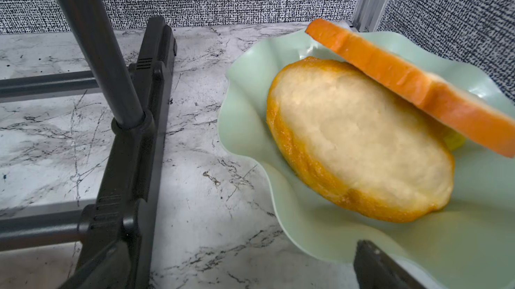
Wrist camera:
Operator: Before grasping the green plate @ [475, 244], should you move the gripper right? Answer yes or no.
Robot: yes
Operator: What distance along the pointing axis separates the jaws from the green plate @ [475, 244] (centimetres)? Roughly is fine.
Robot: Estimated 2 centimetres.
